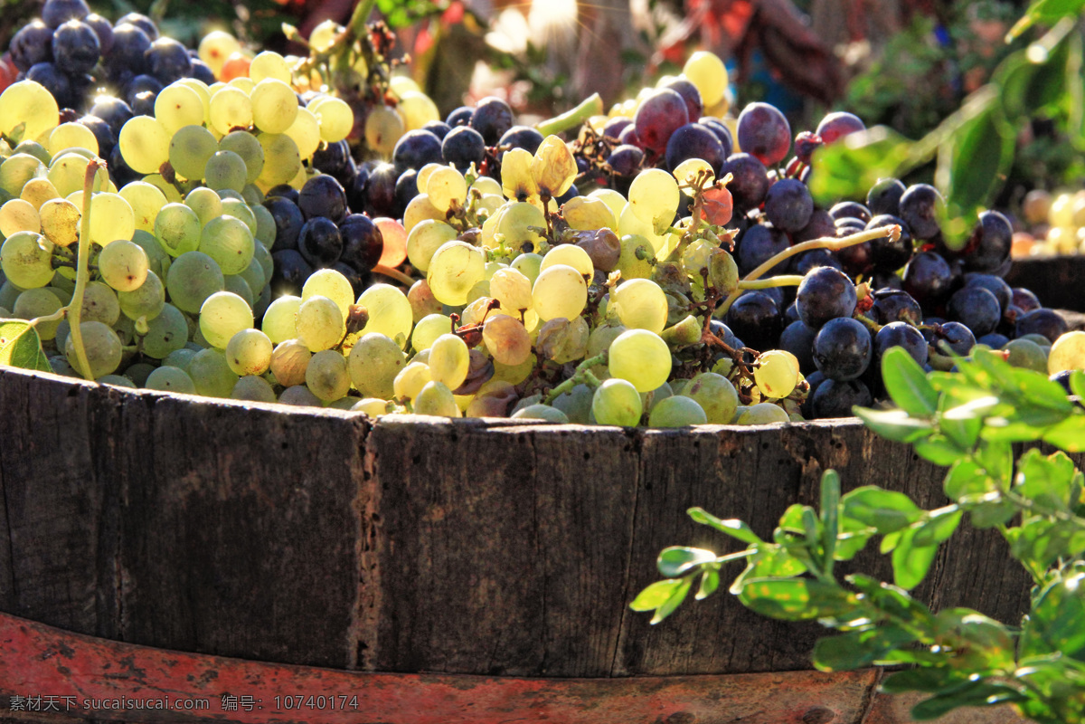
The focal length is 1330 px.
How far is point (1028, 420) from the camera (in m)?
0.234
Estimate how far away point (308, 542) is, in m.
0.311
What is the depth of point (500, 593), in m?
0.314
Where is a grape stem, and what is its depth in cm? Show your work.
Pixel: (82, 268)
Edges: (82, 375), (96, 157)
Size in pixels = √((96 - 82)² + (375 - 157)²) = 218 px
True size ≈ 5.6 cm
Depth = focal length · true size / size in pixels = 1330 · 5.6 / 218 = 34.2 cm
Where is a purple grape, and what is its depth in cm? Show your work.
Pixel: (660, 119)
Edges: (645, 148), (674, 91)
Size in pixels = √((674 - 645)² + (148 - 91)²) = 64 px
True size ≈ 2.1 cm
Depth = focal length · true size / size in pixels = 1330 · 2.1 / 64 = 43.6 cm
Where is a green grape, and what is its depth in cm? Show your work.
Pixel: (375, 365)
Edges: (374, 396), (376, 333)
Size in pixels = √((376 - 374)² + (396 - 333)²) = 63 px
True size ≈ 1.6 cm
Depth = focal length · true size / size in pixels = 1330 · 1.6 / 63 = 33.8 cm
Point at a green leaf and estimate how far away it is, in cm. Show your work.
Pixel: (796, 598)
Edges: (739, 595), (856, 602)
Size in pixels = √((856 - 739)² + (602 - 595)²) = 117 px
True size ≈ 2.2 cm
Depth = focal length · true size / size in pixels = 1330 · 2.2 / 117 = 25.0 cm
